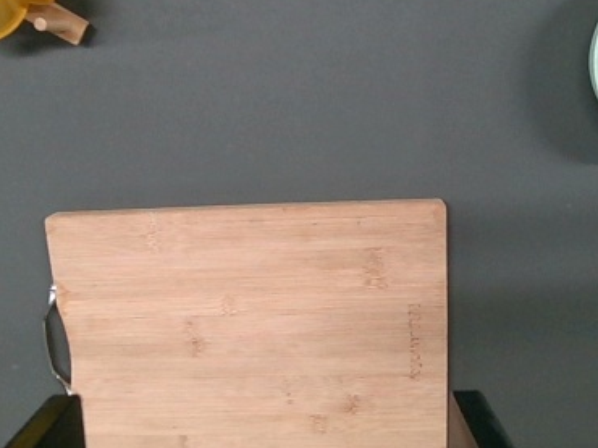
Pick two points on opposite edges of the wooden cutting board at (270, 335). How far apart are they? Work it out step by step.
Actual span ≈ 32.7 cm
Edge pixels: (68, 338), (446, 333)
Span in pixels = √((446 - 68)² + (338 - 333)²) = 378 px
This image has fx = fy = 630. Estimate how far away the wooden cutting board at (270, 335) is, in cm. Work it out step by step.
Distance = focal length · actual span / span in pixels = 630 · 32.7 / 378 = 54.5 cm
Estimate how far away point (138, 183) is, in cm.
52.3
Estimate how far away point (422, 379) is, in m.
0.53
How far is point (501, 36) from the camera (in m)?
0.48
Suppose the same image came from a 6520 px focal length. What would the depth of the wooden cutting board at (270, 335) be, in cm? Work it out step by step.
Distance = focal length · actual span / span in pixels = 6520 · 32.7 / 378 = 564.0 cm
